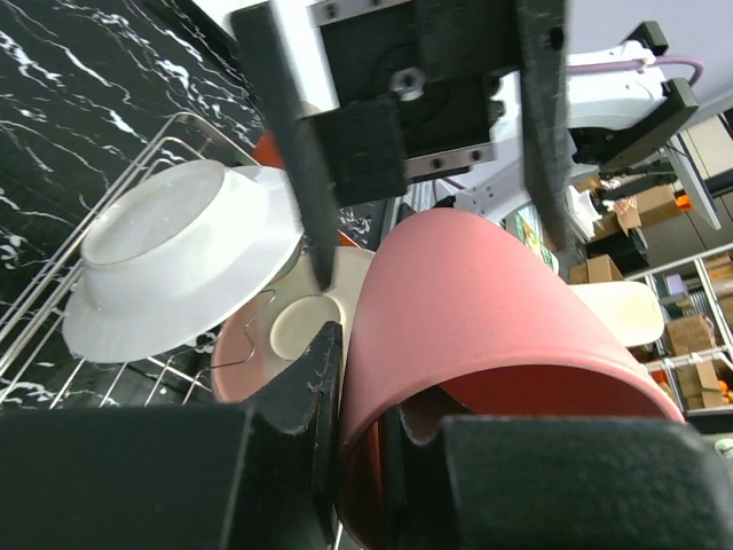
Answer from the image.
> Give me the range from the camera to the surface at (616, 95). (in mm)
380 millimetres
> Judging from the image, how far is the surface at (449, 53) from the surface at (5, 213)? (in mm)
386 millimetres
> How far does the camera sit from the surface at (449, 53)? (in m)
0.195 metres
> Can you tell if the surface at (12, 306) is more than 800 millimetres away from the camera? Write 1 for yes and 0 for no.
0
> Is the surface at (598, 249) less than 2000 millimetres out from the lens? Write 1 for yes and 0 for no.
0
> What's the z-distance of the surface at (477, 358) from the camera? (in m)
0.082 metres
